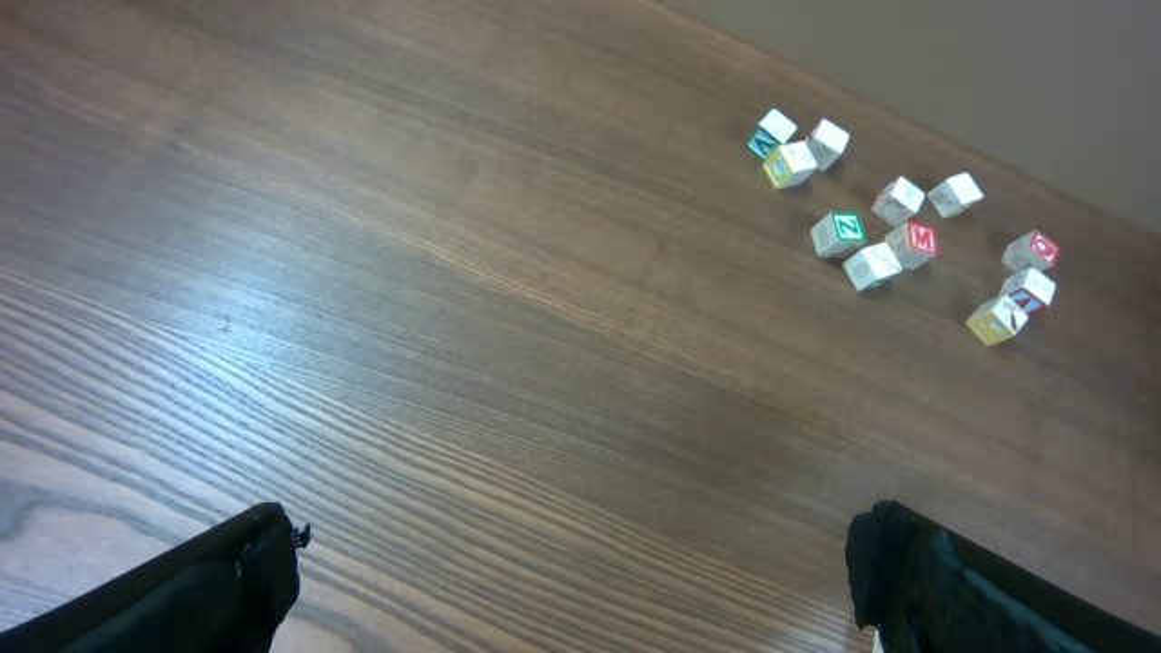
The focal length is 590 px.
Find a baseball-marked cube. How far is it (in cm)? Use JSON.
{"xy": [775, 127], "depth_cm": 54.3}
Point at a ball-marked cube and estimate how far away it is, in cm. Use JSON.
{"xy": [897, 207], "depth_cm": 55.3}
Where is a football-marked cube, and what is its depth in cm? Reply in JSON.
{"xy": [837, 234], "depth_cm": 51.3}
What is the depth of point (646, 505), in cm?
41.2
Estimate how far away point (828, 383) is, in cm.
48.5
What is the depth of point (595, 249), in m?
0.482
